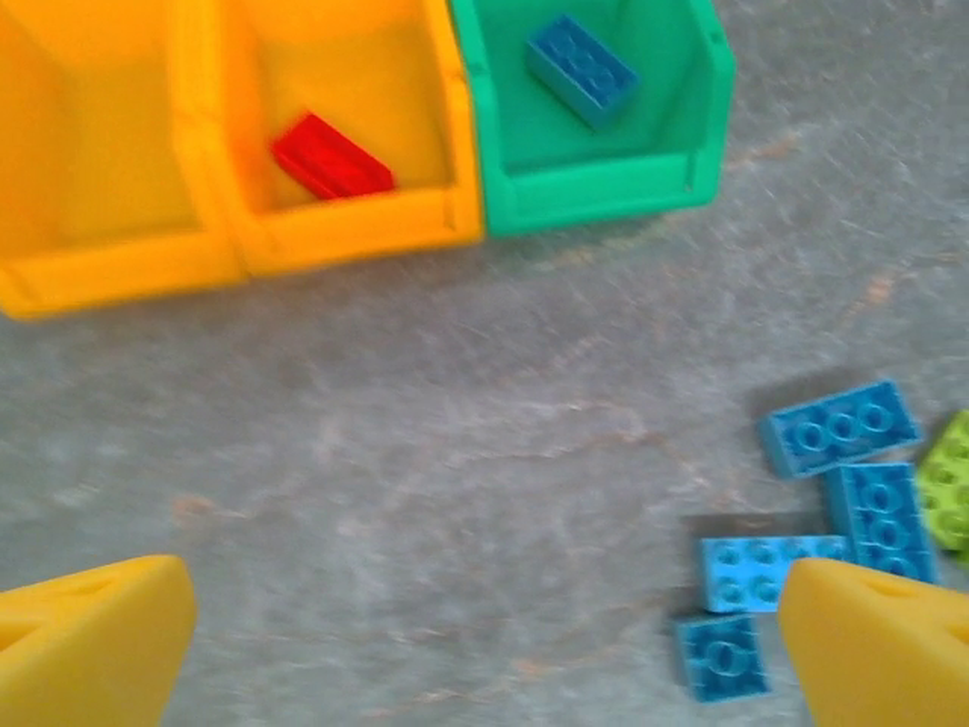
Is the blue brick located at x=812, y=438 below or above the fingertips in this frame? Above
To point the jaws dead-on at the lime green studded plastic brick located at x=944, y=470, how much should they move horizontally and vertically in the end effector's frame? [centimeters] Right: 22 cm, down: 10 cm
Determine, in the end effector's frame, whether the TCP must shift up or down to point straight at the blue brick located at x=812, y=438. Down
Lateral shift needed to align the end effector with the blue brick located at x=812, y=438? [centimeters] Right: 16 cm
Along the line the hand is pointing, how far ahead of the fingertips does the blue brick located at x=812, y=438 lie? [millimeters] 173 mm
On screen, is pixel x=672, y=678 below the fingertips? Yes
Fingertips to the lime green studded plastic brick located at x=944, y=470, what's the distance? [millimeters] 294 mm
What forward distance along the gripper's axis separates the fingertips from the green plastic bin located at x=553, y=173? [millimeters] 233 mm
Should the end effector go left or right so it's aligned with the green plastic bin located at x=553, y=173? Right
